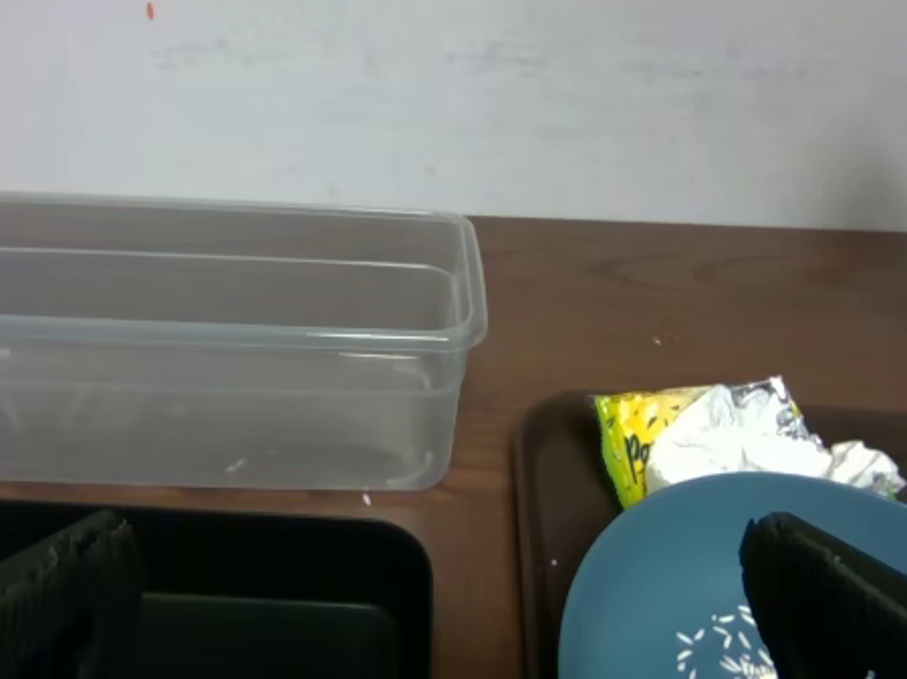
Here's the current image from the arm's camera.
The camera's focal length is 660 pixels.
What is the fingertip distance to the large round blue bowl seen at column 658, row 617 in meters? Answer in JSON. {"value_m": 0.198}
